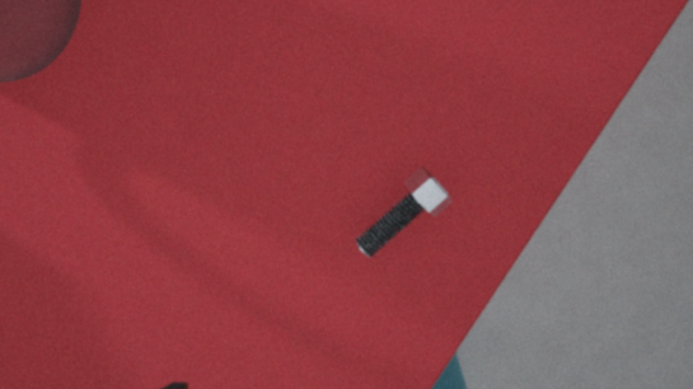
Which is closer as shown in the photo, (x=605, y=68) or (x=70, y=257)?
(x=605, y=68)

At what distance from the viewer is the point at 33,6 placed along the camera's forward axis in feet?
0.654

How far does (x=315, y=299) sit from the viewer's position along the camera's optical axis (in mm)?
242

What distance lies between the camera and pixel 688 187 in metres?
0.995

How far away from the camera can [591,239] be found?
102.7 cm

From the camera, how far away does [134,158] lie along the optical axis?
23.7 centimetres

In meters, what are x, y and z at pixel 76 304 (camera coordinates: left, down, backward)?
(0.135, 0.055, -0.251)

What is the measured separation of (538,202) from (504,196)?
0.053 ft

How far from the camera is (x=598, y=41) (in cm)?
21.3

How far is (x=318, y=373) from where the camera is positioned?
0.814 feet

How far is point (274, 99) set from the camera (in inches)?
8.96

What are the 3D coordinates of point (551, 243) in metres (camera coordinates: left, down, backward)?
(-0.432, 0.103, -1.034)

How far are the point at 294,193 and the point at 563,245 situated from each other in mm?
940

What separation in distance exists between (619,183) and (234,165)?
0.985m

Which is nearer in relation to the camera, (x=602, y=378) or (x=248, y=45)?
(x=248, y=45)

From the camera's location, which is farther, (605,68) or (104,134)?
(104,134)

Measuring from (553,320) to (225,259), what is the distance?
993mm

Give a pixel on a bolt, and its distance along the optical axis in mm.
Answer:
(404, 211), 219 mm
